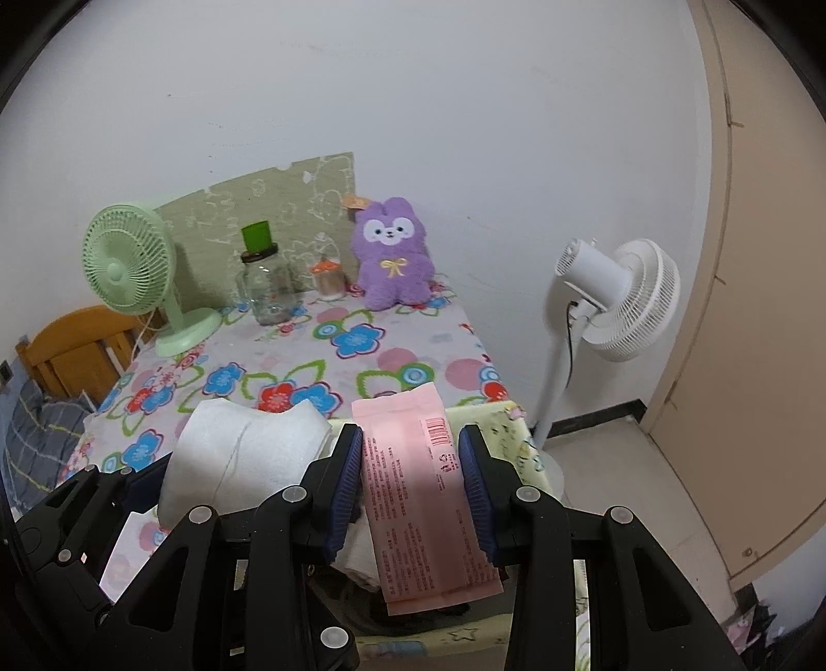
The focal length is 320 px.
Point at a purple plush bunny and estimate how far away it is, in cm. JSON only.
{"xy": [393, 258], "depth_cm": 53.2}
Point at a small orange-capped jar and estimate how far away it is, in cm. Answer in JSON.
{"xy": [329, 279], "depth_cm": 58.3}
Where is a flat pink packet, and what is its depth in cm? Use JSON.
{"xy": [424, 501], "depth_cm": 10.3}
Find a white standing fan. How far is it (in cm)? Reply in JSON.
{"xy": [615, 305], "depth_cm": 55.9}
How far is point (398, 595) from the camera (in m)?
0.082
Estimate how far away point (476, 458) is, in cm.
9.7
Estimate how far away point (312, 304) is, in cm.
60.6
